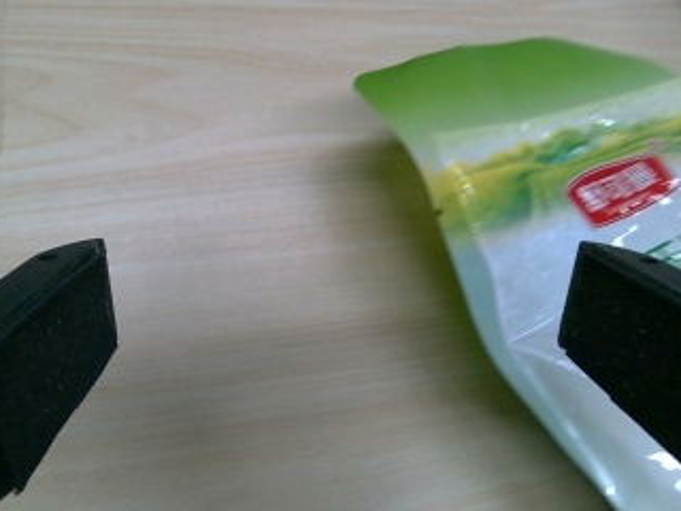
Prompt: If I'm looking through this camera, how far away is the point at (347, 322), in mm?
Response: The depth is 149 mm.

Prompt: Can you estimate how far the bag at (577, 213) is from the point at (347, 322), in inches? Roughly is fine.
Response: About 3 in.

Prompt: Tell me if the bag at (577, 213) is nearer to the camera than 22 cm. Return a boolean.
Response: true

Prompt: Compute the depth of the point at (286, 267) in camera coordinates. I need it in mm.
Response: The point at (286, 267) sits about 150 mm away.

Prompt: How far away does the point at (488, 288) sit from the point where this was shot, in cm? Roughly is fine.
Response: 13 cm, roughly.

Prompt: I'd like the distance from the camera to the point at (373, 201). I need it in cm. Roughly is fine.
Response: Looks like 17 cm.

